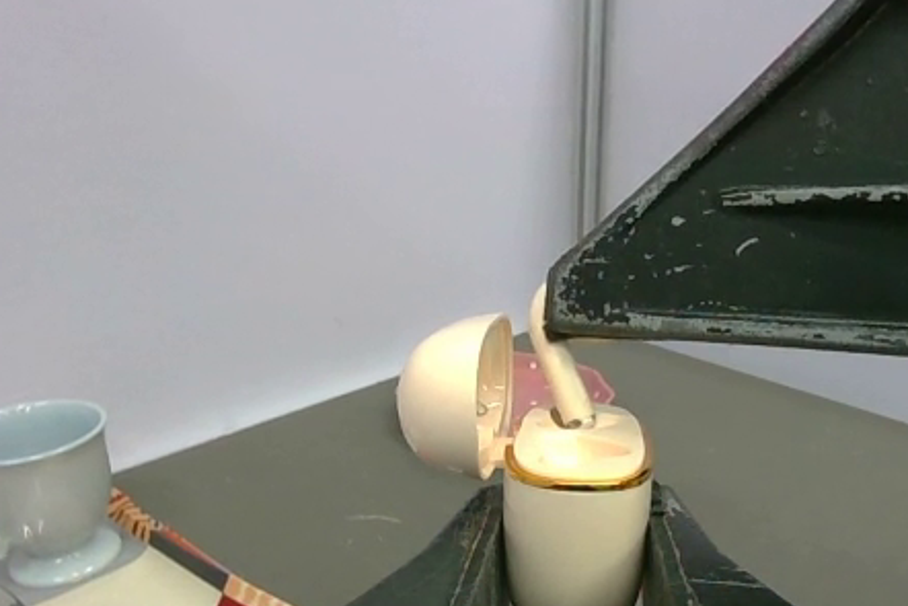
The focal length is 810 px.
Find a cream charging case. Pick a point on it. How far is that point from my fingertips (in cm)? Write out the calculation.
Where the fingertips would meet: at (576, 507), depth ≈ 14.9 cm
Cream charging case: at (576, 485), depth ≈ 11.1 cm
Ahead = object depth − fingertip depth = 11.1 − 14.9 = -3.8 cm
Right of the fingertips ≈ 0.0 cm
Down from the fingertips ≈ -0.8 cm
Total distance = √(ahead² + right² + down²) = √((-3.8)² + 0.0² + (-0.8)²) = 3.9 cm
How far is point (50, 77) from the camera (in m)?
0.551
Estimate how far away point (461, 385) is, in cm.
11.1
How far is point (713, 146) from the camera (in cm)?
13.4
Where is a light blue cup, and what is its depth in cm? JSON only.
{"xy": [29, 463], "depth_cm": 45.1}
